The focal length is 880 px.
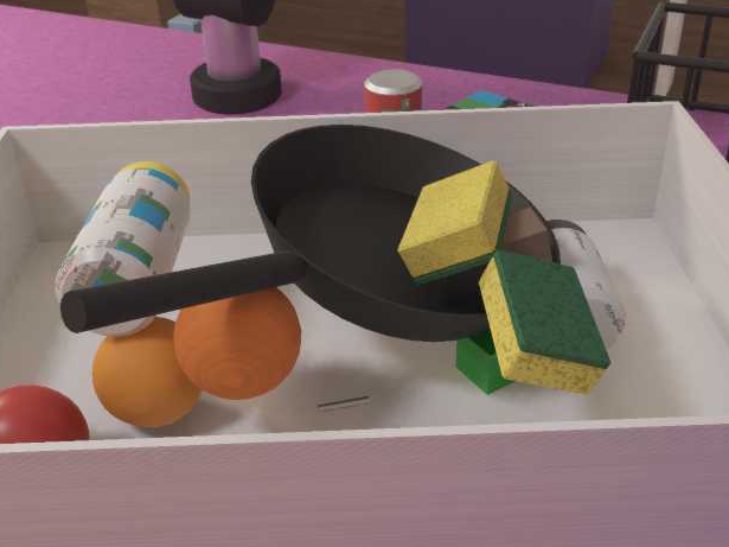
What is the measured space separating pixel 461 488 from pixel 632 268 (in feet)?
1.221

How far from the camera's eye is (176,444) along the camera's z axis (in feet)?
1.478

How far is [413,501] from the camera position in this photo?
478mm

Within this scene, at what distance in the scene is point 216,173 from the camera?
0.803 meters

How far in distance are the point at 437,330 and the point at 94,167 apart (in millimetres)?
382

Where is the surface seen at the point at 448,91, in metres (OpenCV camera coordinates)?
(0.107, -0.230, 1.115)

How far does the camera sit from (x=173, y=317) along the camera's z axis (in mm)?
734

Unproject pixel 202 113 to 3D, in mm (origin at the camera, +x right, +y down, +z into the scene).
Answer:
(-200, -197, 1082)

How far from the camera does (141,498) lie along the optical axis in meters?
0.471

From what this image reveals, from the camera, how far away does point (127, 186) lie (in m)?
0.634

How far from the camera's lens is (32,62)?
124.4cm

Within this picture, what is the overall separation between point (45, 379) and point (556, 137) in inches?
18.86

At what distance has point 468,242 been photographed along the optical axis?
1.945 ft

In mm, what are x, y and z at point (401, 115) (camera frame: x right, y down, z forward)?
(32, -139, 776)

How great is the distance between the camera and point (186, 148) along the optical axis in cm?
78.8

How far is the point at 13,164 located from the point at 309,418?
14.66 inches
